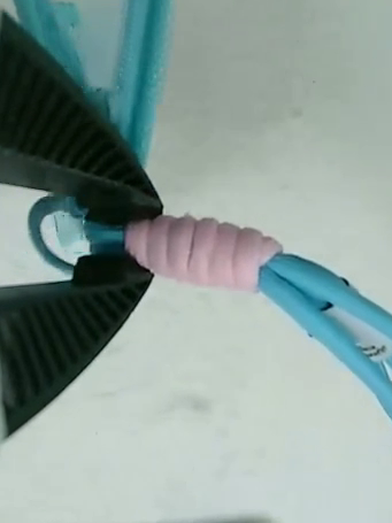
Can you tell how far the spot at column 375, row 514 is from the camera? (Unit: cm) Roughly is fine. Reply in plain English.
About 33 centimetres from the camera.

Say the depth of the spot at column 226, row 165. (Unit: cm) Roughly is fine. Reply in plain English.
33 centimetres or so.

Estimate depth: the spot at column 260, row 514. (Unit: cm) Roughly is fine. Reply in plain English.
33 centimetres from the camera.

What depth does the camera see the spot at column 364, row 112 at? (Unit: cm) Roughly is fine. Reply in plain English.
Depth: 34 centimetres.

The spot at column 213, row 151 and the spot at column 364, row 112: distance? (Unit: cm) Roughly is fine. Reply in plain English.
Roughly 10 centimetres in a straight line.

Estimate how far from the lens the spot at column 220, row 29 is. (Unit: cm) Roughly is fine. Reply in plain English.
That's 33 centimetres.

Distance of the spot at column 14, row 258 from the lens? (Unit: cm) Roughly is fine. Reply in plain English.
The camera is 31 centimetres from the spot at column 14, row 258.

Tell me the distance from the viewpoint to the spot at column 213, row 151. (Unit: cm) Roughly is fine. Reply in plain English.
The depth is 33 centimetres.

